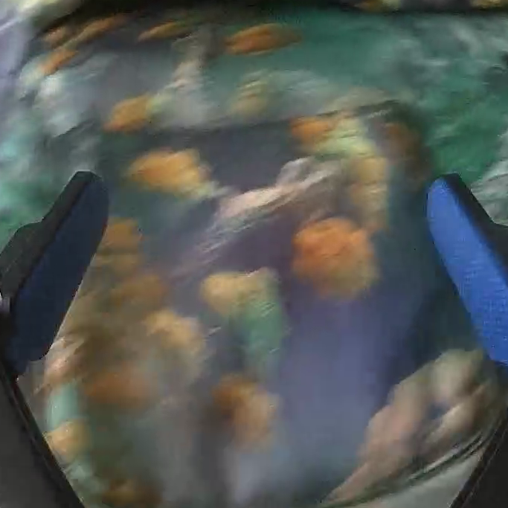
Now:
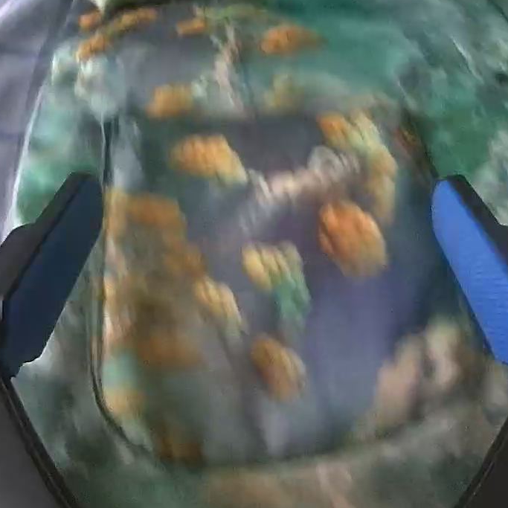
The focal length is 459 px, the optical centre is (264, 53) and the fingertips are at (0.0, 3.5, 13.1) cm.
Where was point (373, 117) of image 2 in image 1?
[359, 114]
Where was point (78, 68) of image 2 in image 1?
[41, 82]
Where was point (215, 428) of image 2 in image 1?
[172, 478]
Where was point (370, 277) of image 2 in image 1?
[359, 300]
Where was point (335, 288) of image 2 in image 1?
[316, 315]
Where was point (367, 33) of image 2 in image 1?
[351, 26]
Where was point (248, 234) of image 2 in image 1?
[213, 255]
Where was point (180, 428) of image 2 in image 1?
[132, 478]
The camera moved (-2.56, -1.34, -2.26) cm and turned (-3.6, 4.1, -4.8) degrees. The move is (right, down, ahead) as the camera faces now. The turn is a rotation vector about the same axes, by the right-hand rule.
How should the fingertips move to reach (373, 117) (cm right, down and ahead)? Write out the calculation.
Match in image 1: (359, 114)
Lens distortion: small
Without the rotation = (359, 114) rotated by (3.6, -4.1, 4.8) degrees = (321, 91)
Parallax in x = 321 - 373 = -52 px
Pixels from centre = 321 - 264 = 57 px
Depth = (focal length × move right - pixels from centre × move ahead) / parallax = (459 × (-2.56) - 57 × (-2.26)) / (-52) = (-1175.04 - (-128.82)) / (-52) = -1046.22 / (-52) = 20.1 cm
Right of the camera ≈ 5.0 cm
Down from the camera ≈ 2.9 cm
Offset = (right, down, depth) - fingertips = (5.0, 2.9, 20.1) - (0.0, 3.5, 13.1) = (5.0, -0.6, 7.0) cm
Between the fingers? no
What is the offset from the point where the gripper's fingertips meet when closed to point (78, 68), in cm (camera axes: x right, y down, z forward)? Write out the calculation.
Match in image 1: (41, 82)
Lens distortion: too large to triangulate
Estimated depth ≈ 20.5 cm
Right of the camera ≈ -8.8 cm
Down from the camera ≈ 0.7 cm
Offset = (right, down, depth) - fingertips = (-8.8, 0.7, 20.5) - (0.0, 3.5, 13.1) = (-8.8, -2.8, 7.4) cm
Between the fingers? no
